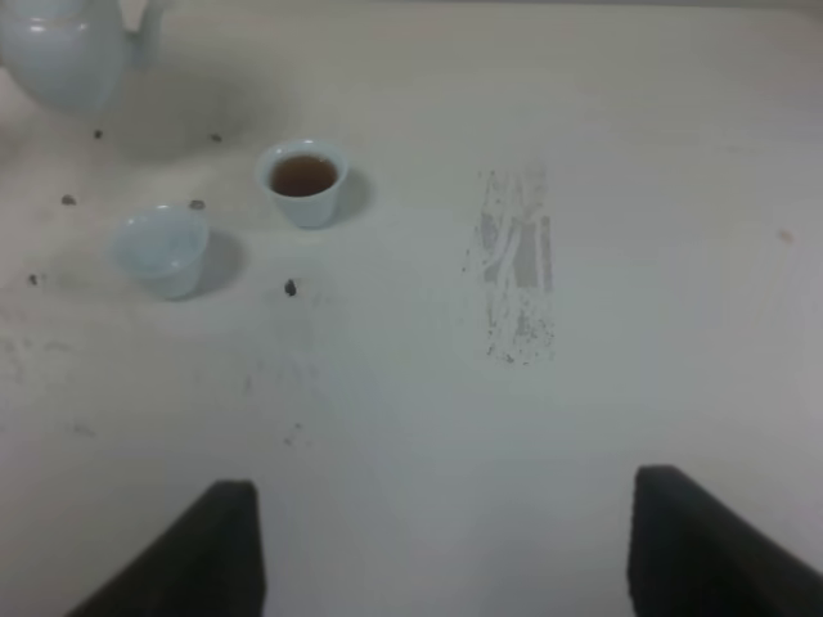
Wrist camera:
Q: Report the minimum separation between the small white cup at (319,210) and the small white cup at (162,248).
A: 0.043 m
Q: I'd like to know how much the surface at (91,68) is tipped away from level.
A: 88°
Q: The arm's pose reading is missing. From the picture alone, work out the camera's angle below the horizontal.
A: 51°
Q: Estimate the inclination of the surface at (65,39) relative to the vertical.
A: 26°
